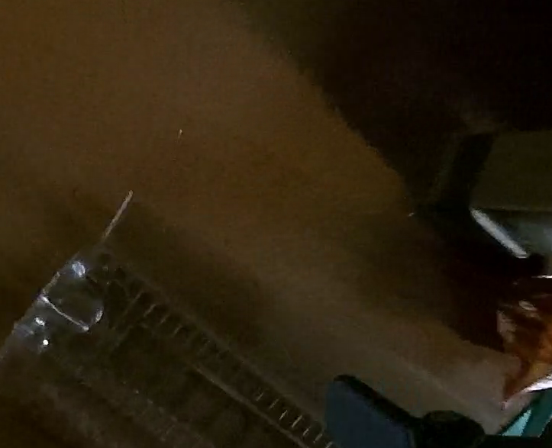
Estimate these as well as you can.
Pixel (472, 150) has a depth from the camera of 7.0 in.
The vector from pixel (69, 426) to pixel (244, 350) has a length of 2.5 in.
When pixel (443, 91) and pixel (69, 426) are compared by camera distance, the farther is pixel (443, 91).
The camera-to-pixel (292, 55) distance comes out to 7.2 in.
